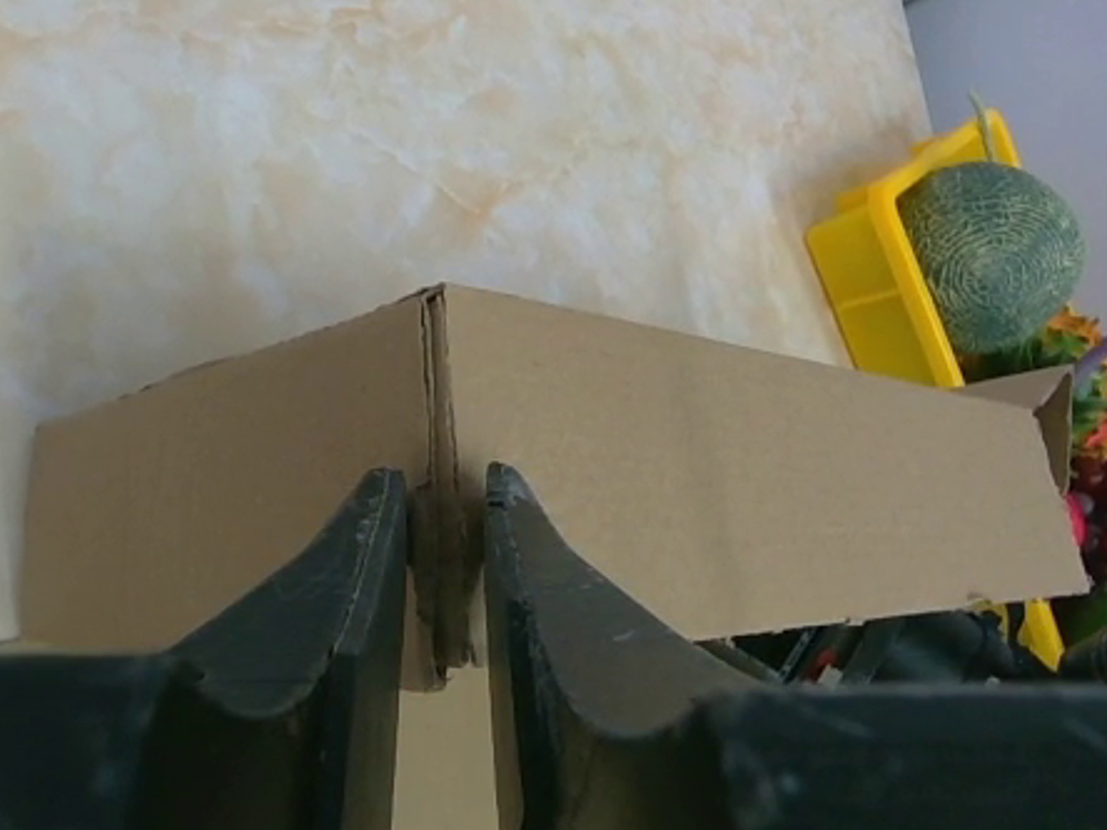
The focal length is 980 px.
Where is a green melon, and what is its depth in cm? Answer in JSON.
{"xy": [998, 243], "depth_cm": 55.9}
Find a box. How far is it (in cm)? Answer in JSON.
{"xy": [749, 489], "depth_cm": 19.4}
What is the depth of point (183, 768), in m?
0.040
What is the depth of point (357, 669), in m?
0.076
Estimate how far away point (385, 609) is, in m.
0.100
